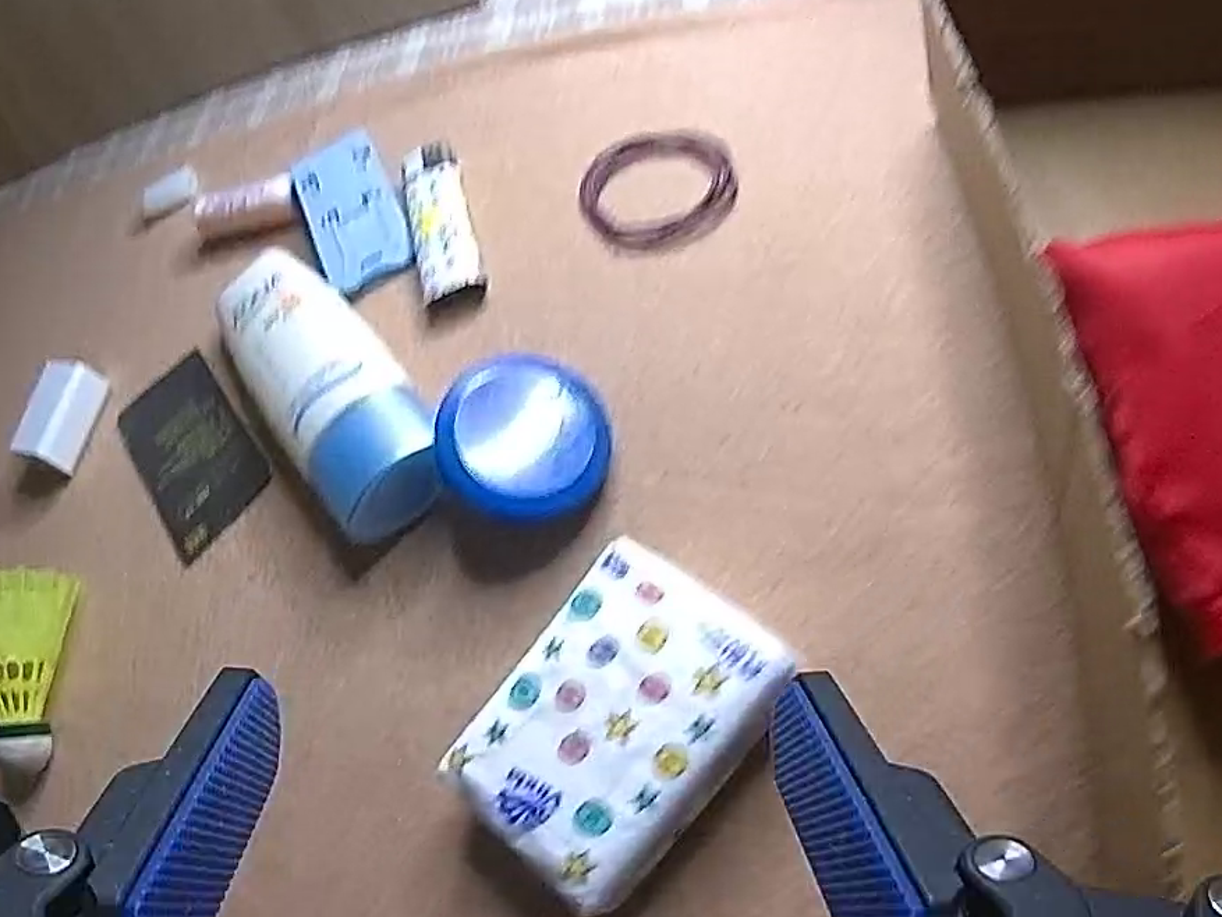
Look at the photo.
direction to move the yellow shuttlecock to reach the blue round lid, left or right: right
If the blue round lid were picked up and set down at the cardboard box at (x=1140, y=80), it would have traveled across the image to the right.
